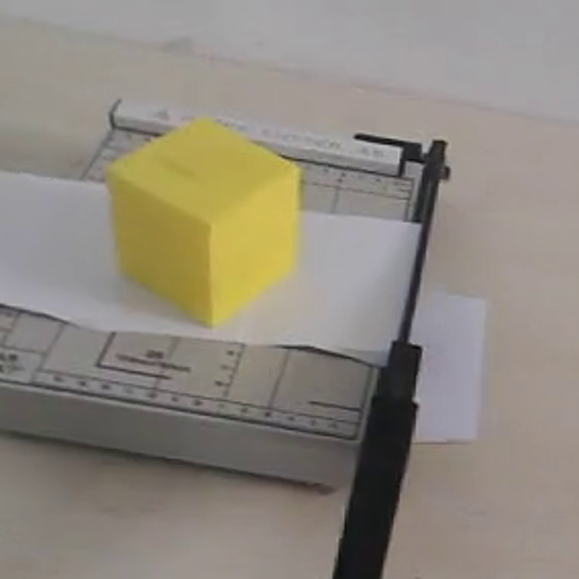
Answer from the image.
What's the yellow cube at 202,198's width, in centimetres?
Roughly 9.4 centimetres.

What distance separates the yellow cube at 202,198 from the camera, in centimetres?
43.0 centimetres, roughly.

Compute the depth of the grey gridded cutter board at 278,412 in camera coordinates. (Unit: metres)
Depth: 0.434 metres.

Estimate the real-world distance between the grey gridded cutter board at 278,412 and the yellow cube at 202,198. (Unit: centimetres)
9.6 centimetres

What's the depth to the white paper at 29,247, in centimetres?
Its depth is about 48.0 centimetres.

